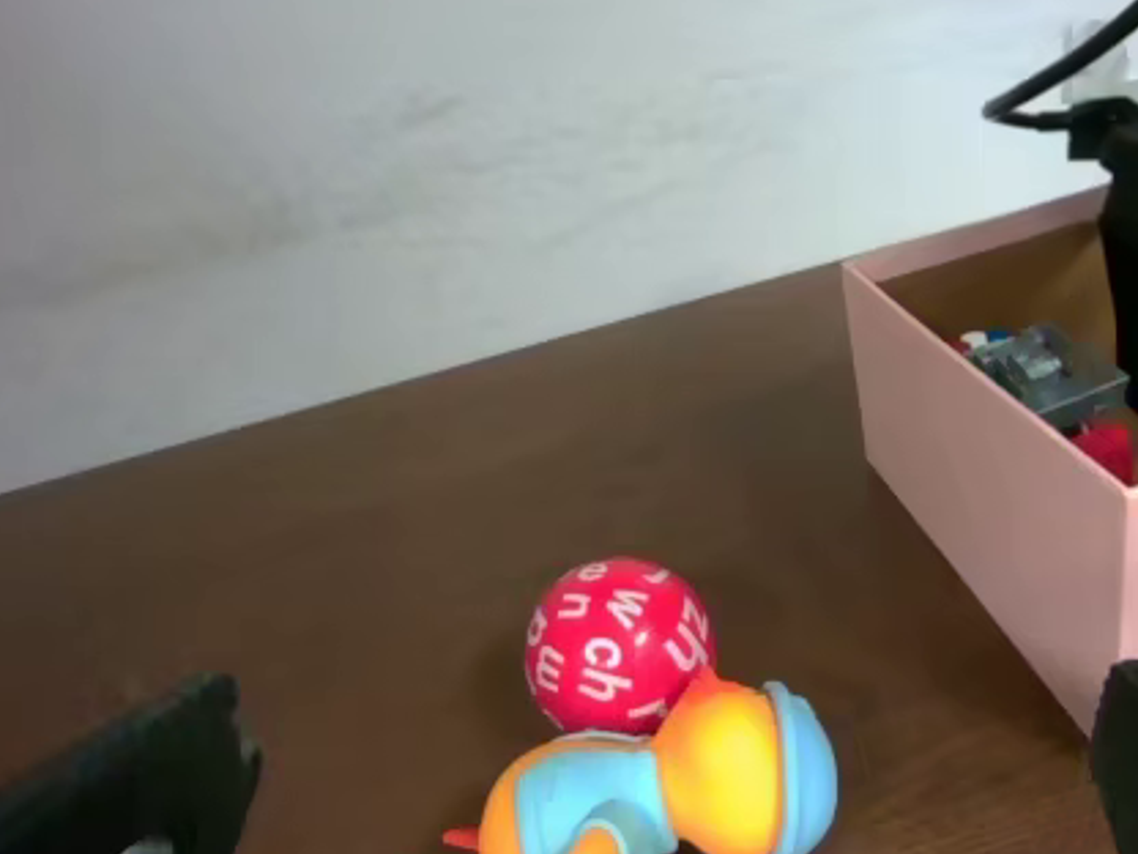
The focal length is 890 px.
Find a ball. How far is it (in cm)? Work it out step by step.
Location: (619, 641)
Edge pixels: (550, 719), (676, 574)
Apparent size = √((676 − 550)² + (719 − 574)²) = 192 px
Actual size ≈ 6.3 cm
Depth = focal length × actual size / apparent size = 890 × 6.3 / 192 = 29.2 cm
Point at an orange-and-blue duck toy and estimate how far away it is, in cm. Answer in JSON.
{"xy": [723, 784], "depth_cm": 24.5}
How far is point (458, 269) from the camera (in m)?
0.609
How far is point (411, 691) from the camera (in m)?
0.362
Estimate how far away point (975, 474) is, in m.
0.301
